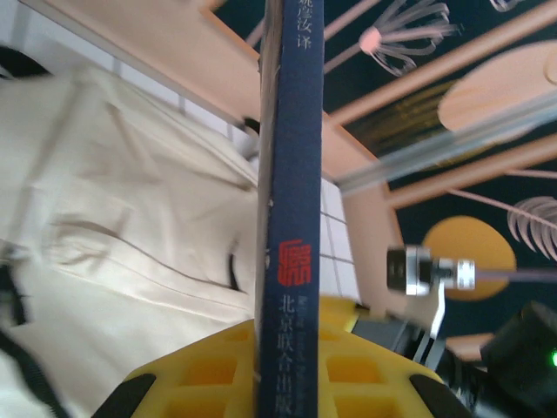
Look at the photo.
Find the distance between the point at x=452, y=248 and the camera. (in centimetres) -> Approximately 74.7cm.
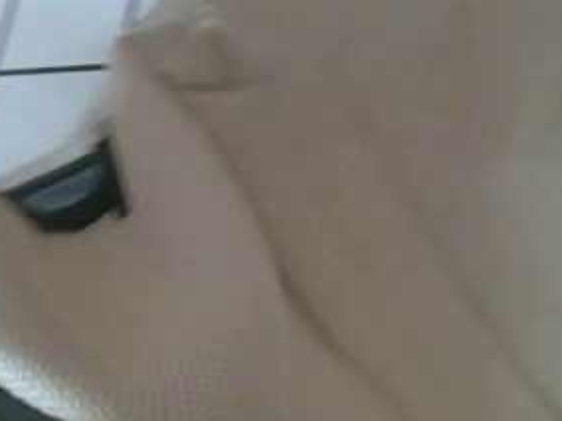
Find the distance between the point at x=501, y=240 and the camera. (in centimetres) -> Approximately 27.9cm.
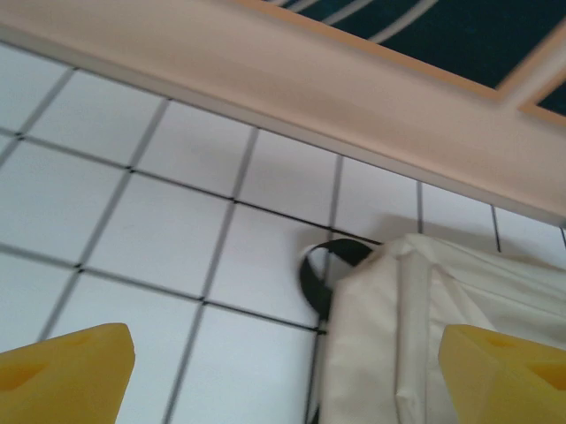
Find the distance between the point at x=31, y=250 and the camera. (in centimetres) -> Approximately 26.9cm.
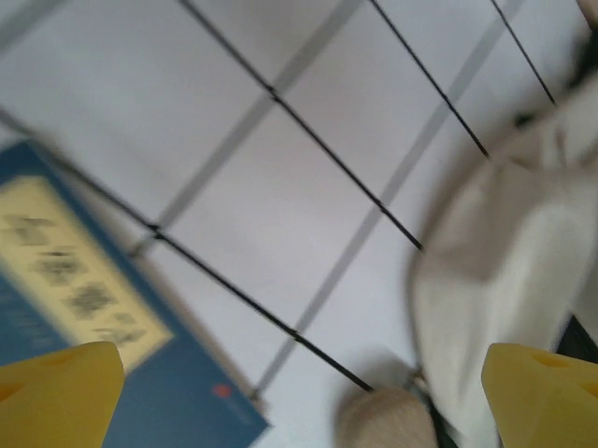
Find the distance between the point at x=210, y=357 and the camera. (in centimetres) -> Approximately 18.7cm.
